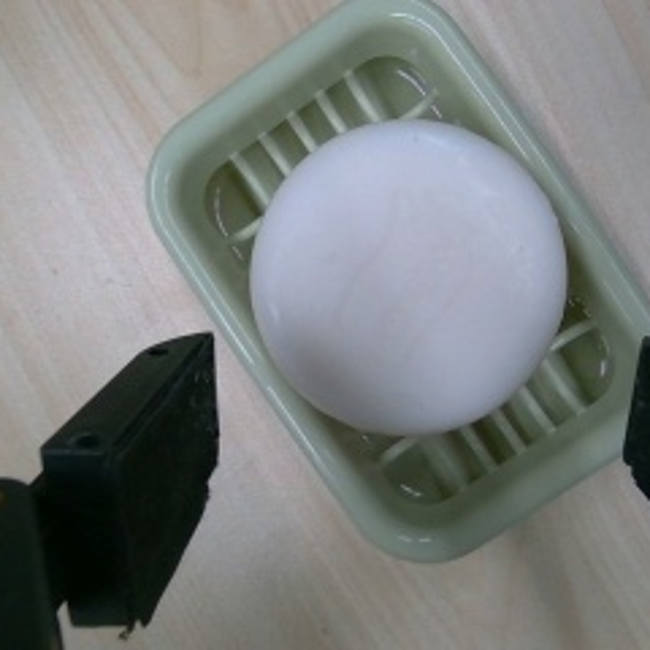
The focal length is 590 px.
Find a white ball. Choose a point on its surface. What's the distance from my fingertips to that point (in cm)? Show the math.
Where the fingertips would meet: at (410, 370), depth ≈ 11.2 cm
White ball: at (407, 266), depth ≈ 11.4 cm
Ahead = object depth − fingertip depth = 11.4 − 11.2 = 0.2 cm
Right of the fingertips ≈ 0.0 cm
Down from the fingertips ≈ -2.0 cm
Distance = √(ahead² + right² + down²) = √(0.2² + 0.0² + (-2.0)²) = 2.0 cm
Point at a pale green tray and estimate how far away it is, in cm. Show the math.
Location: (551, 437)
Opposite edges: (265, 63), (556, 494)
Size in the image = √((556 − 265)² + (494 − 63)²) = 520 px
Physical size ≈ 11.8 cm
Distance from the camera = focal length × physical size ÷ size in the image = 590 × 11.8 ÷ 520 = 13.4 cm
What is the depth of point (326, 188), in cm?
11.5
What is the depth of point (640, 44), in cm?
15.6
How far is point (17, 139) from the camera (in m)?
0.170
